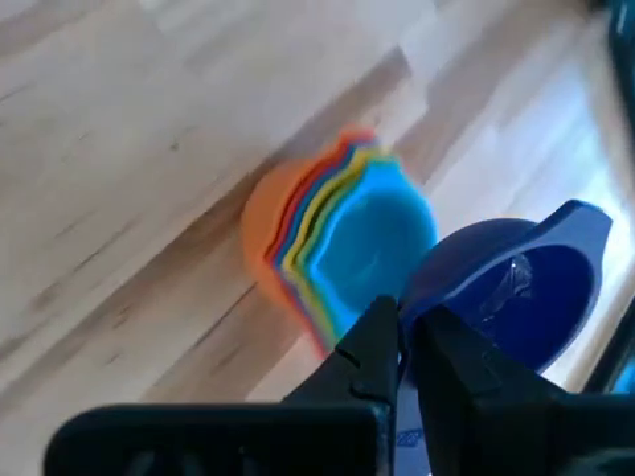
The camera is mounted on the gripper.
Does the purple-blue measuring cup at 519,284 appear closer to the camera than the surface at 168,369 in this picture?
Yep.
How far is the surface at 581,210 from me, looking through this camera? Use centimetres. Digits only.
10.0
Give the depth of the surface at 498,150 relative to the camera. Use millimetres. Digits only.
309
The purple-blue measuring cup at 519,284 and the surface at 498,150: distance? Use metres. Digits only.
0.217
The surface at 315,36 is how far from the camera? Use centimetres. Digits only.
22.5
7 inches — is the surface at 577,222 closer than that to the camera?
Yep.
